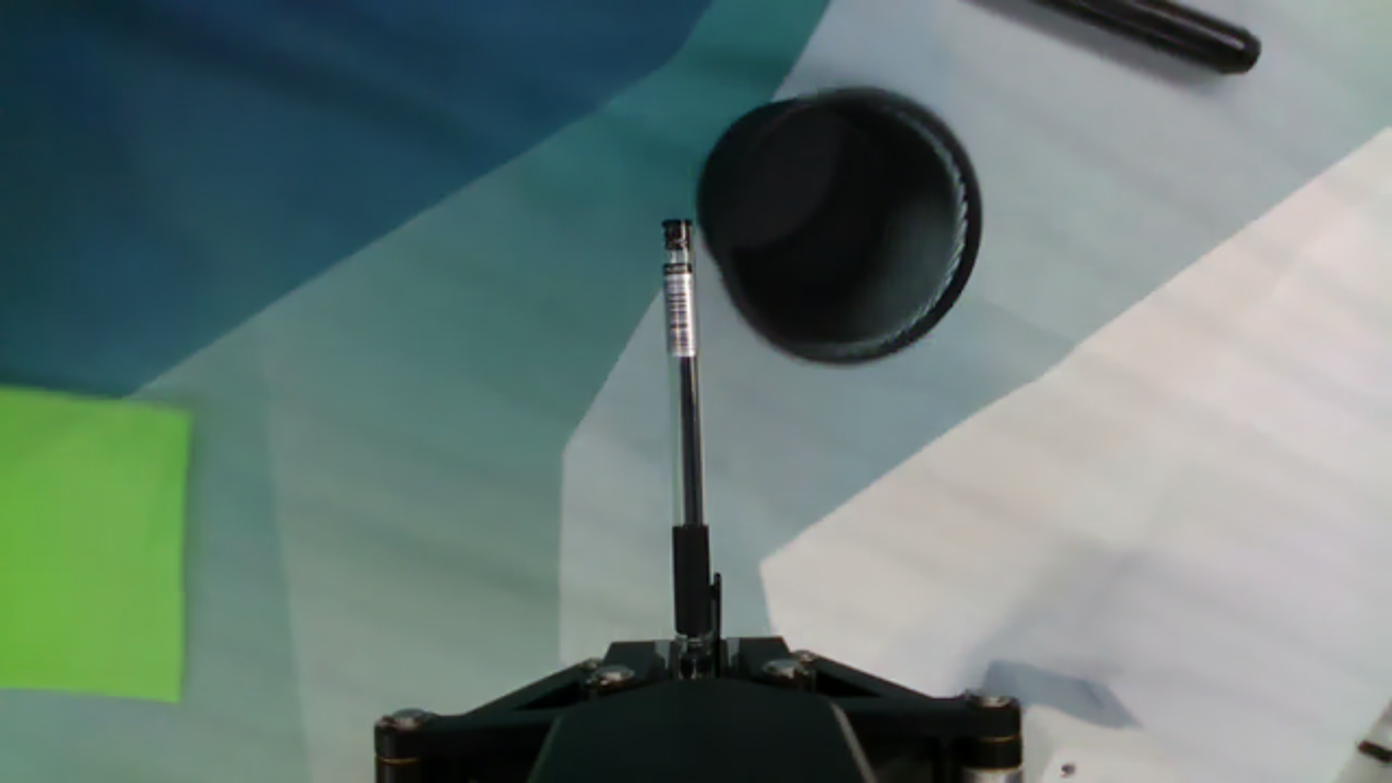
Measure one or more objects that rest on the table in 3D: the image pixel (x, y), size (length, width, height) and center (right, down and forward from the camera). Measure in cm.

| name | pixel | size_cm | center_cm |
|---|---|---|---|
| black cylindrical cup | [842, 225] | [9.0, 8.6, 9.6] | [4.7, -6.8, 37.5] |

